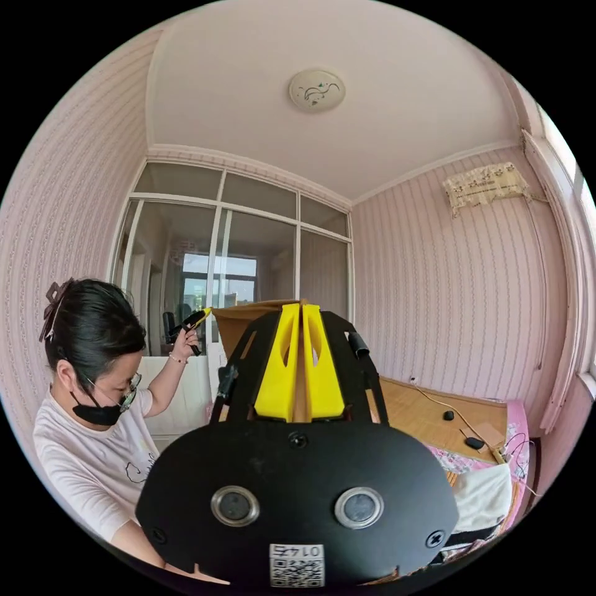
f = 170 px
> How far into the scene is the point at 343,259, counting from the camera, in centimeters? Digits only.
231.1
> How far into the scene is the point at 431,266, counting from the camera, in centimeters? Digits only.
140.2
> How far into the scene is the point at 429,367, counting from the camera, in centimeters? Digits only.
140.8
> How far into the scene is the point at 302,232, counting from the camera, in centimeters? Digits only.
201.9
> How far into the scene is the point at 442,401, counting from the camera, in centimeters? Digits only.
103.9
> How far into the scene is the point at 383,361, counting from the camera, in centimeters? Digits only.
190.5
